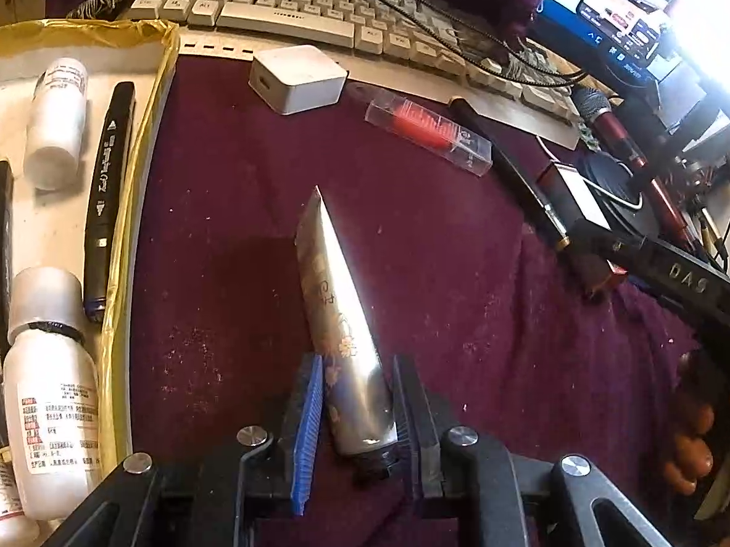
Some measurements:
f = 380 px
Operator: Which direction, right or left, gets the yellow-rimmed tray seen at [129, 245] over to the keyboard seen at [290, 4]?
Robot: Right.
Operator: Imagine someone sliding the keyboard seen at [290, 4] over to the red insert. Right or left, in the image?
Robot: Right.
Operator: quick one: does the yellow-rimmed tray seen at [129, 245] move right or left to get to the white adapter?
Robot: Right.
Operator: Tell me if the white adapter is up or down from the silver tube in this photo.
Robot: Up.
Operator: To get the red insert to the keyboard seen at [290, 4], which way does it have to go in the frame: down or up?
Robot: Up.
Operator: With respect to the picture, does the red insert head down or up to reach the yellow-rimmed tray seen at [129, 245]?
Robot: Down.
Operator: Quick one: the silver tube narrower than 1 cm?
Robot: No.
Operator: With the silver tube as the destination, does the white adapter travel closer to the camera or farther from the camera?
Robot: Closer.
